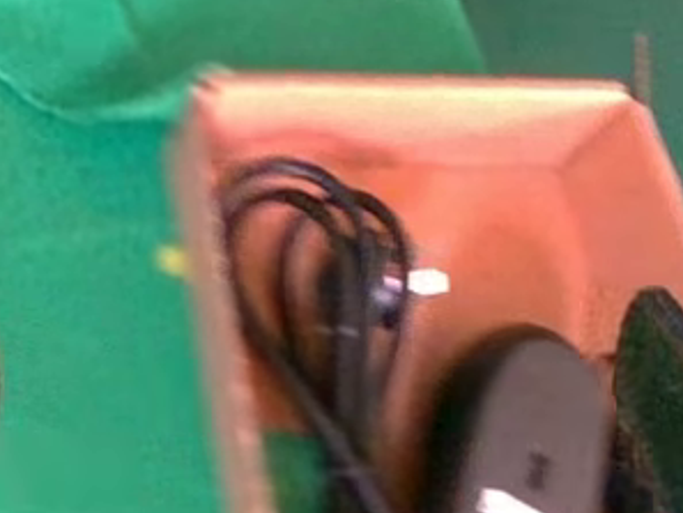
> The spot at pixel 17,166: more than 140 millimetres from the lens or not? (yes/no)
Yes.
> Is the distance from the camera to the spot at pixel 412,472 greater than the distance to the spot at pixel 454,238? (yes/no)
No.
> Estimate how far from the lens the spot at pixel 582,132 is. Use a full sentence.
Seen from the camera, the spot at pixel 582,132 lies at a depth of 411 millimetres.
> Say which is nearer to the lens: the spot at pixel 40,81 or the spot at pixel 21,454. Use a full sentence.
Weighing the spot at pixel 40,81 against the spot at pixel 21,454 for camera distance, the nearer is the spot at pixel 21,454.
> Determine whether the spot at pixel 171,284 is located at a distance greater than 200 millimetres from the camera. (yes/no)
Yes.
